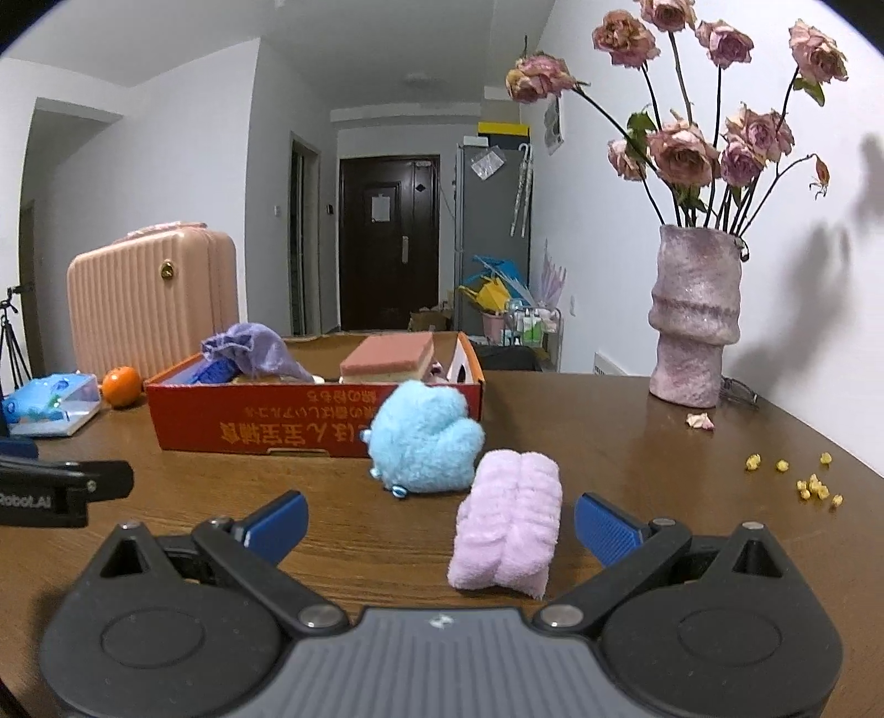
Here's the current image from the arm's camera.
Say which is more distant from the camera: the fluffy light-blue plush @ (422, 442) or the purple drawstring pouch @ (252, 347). purple drawstring pouch
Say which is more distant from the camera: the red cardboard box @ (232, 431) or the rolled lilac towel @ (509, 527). red cardboard box
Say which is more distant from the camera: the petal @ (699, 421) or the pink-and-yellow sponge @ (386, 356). petal
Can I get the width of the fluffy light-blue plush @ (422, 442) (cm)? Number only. 9.4
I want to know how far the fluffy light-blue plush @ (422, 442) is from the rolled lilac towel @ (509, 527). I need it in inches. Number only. 4.6
